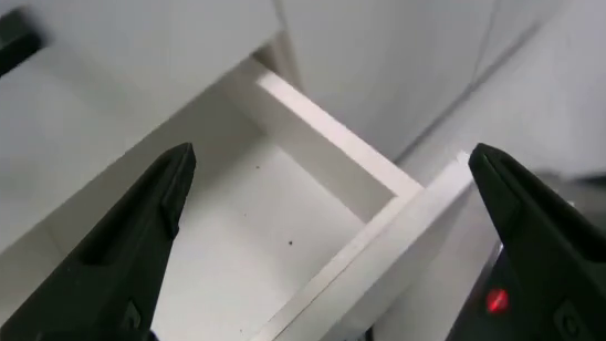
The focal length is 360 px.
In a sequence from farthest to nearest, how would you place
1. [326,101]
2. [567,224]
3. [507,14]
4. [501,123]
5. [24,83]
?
[501,123], [507,14], [326,101], [24,83], [567,224]

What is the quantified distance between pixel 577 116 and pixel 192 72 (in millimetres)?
878

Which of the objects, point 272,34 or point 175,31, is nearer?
point 175,31

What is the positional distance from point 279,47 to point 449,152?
24.43 inches

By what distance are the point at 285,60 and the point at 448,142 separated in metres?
0.60

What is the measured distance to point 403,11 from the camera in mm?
391

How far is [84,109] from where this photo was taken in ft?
0.73

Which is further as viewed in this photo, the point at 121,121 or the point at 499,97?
the point at 499,97

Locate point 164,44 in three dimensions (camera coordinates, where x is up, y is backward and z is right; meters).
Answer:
(0.078, -0.232, -0.087)

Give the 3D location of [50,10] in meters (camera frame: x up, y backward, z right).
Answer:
(0.079, -0.183, -0.124)

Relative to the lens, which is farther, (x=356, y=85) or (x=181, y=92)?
(x=356, y=85)

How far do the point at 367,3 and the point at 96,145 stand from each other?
0.856 feet

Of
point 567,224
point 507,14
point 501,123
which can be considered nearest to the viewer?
point 567,224

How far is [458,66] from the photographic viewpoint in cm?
59.1

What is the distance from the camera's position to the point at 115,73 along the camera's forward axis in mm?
221

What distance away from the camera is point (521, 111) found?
824 millimetres

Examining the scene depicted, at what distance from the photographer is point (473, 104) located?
0.85m

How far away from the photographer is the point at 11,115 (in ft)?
0.65

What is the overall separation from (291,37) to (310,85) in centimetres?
6.3

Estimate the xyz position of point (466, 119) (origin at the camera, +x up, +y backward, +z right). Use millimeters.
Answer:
(118, -834, 378)

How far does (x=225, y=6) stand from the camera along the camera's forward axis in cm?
24.5

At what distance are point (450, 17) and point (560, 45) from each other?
62.2 centimetres

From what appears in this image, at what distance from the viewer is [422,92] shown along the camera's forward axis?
552 millimetres
